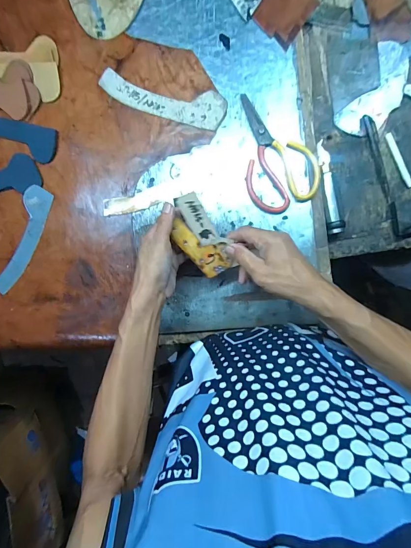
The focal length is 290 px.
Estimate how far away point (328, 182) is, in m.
0.431
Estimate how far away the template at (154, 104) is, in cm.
47.1
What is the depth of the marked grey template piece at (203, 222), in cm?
39.7
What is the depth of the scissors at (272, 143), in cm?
44.4
